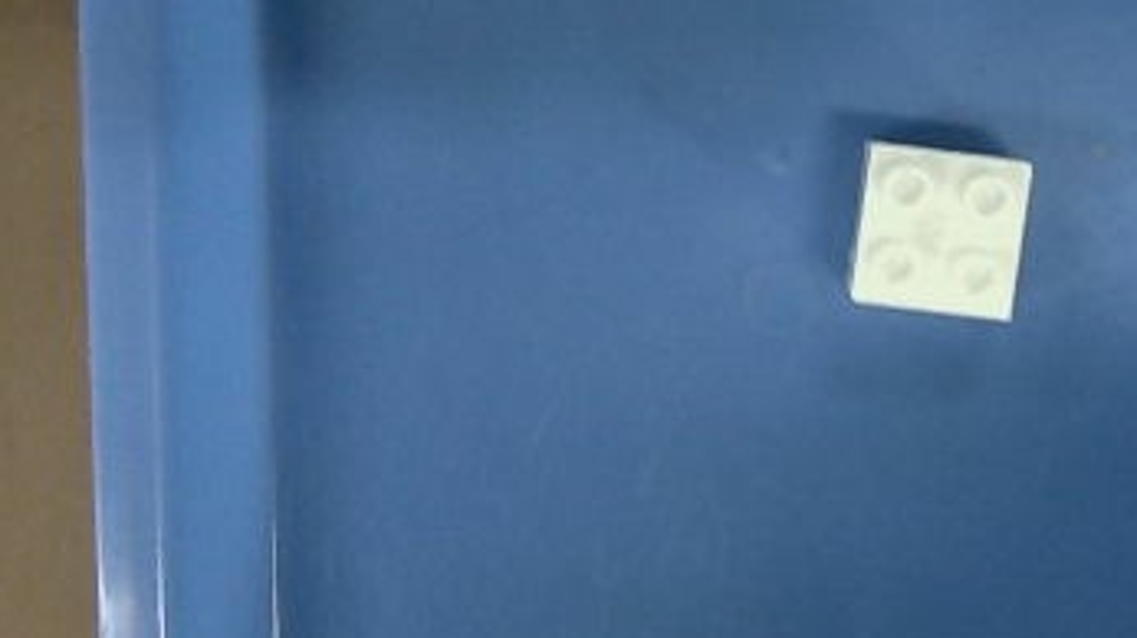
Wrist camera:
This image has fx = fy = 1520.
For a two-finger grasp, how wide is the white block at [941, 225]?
It's about 1.2 inches across.
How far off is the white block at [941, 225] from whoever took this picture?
Approximately 11.8 inches.
